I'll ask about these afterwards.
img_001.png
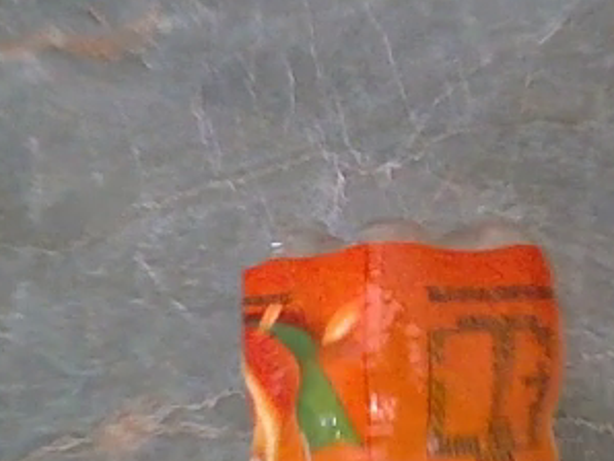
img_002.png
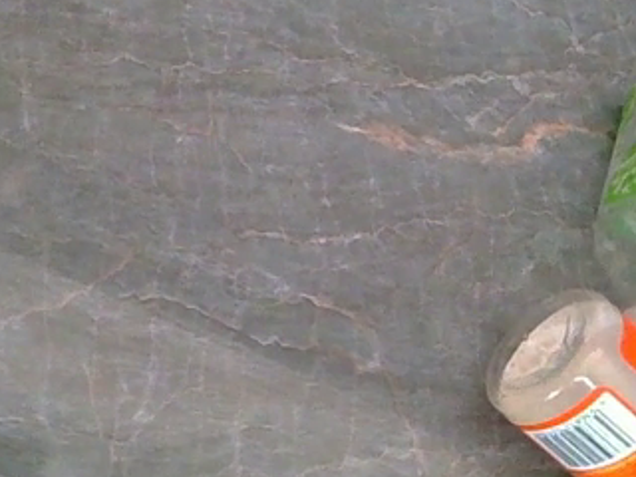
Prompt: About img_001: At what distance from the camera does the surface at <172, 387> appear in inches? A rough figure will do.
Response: around 8in

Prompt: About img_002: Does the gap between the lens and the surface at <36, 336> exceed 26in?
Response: no

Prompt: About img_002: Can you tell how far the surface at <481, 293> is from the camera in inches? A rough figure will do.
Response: around 14in

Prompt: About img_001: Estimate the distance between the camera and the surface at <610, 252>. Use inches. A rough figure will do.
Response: around 7in

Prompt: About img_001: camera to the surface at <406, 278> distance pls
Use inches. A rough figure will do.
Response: around 5in

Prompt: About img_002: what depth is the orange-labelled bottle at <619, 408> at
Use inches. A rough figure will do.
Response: around 11in

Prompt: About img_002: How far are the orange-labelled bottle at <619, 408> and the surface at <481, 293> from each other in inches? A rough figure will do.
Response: around 3in

